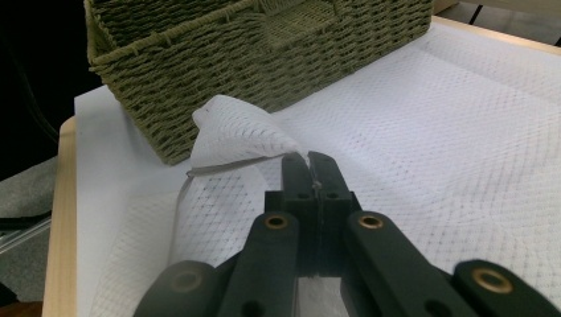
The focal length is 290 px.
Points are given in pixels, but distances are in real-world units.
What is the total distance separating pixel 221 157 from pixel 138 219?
4.92 inches

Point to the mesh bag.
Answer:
(429, 132)

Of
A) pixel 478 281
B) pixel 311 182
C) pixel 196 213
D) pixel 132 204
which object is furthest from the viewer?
pixel 132 204

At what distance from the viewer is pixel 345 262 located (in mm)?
83

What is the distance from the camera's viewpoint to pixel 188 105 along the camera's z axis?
0.911 ft

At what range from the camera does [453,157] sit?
0.777 ft

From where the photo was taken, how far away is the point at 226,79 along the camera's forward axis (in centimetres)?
28.4

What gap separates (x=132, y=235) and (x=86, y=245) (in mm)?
49

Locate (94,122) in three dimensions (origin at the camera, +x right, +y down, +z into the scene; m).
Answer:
(-0.263, -0.051, 0.405)

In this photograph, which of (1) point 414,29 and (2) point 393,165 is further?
(1) point 414,29

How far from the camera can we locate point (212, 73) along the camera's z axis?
272 mm

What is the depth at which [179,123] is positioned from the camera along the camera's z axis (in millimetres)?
281

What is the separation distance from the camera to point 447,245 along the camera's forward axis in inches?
7.52

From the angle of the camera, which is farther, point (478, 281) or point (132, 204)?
point (132, 204)

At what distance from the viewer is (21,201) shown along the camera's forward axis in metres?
1.375

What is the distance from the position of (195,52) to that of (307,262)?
0.738 feet

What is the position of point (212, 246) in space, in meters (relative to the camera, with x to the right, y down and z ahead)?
(-0.051, 0.067, 0.219)

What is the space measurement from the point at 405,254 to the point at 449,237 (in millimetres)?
164

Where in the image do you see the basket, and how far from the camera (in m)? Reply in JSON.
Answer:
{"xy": [252, 45], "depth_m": 0.275}
